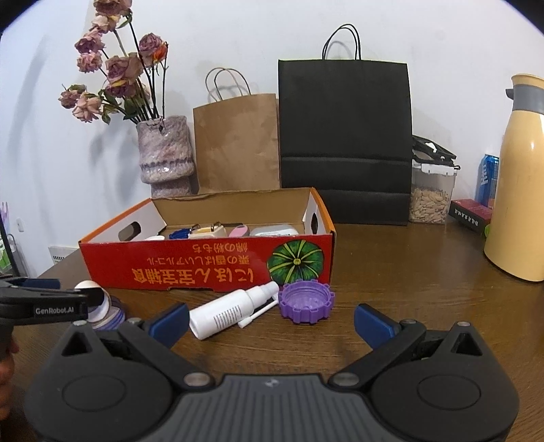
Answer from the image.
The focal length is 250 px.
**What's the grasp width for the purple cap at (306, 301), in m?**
0.053 metres

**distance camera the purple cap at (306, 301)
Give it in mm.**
239 millimetres

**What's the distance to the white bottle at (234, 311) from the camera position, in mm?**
226 millimetres

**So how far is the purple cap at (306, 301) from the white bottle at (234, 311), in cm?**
6.9 centimetres

